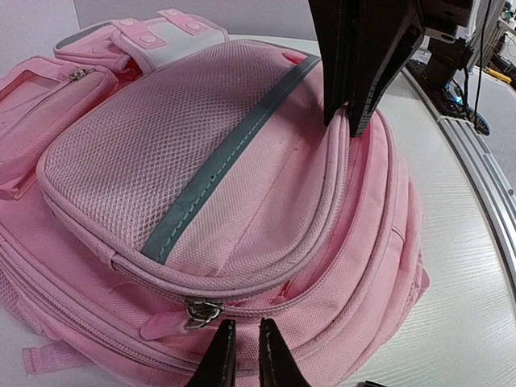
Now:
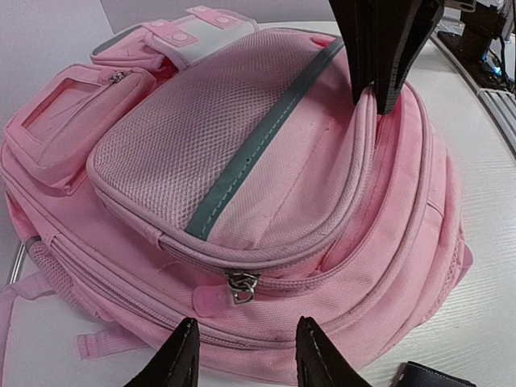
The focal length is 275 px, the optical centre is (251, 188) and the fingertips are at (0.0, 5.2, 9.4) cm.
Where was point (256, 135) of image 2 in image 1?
[222, 151]
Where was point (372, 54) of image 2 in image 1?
[351, 75]
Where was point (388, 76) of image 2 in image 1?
[364, 99]
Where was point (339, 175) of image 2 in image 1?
[309, 199]
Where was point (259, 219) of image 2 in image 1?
[223, 243]
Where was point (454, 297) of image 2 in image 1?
[410, 317]
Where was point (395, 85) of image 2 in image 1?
[369, 108]
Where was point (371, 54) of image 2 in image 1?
[350, 75]
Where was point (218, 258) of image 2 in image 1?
[177, 285]
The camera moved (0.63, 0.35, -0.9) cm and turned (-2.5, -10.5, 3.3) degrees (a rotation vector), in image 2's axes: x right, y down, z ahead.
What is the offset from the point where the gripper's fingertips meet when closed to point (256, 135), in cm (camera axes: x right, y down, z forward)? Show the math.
In image 1: (222, 151)
Lens distortion: small
Without the rotation = (222, 151) rotated by (2.5, 10.5, -3.3) degrees = (270, 139)
Disparity in x = 270 - 256 = 14 px
Pixels from centre = 270 - 251 = 19 px
Depth = (focal length · move right - pixels from centre · move ahead) / disparity = (275 · 0.63 - 19 · (-0.9)) / 14 = (173.25 - (-17.1)) / 14 = 190.35 / 14 = 13.6 cm
Right of the camera = (x - centre x) · depth / focal length = (256 - 251) · 13.6 / 275 = 0.2 cm
Down from the camera = (y - centre y) · depth / focal length = (135 - 188) · 13.6 / 275 = -2.6 cm
Offset = (right, down, depth) - fingertips = (0.2, -2.6, 13.6) - (0.0, 5.2, 9.4) = (0.2, -7.8, 4.2) cm
Between the fingers? no
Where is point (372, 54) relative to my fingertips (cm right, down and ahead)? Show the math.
In image 1: (351, 75)
Lens distortion: too large to triangulate
Depth ≈ 11.8 cm
Right of the camera ≈ 6.1 cm
Down from the camera ≈ -6.7 cm
Offset = (right, down, depth) - fingertips = (6.1, -6.7, 11.8) - (0.0, 5.2, 9.4) = (6.1, -11.9, 2.4) cm
Between the fingers? no
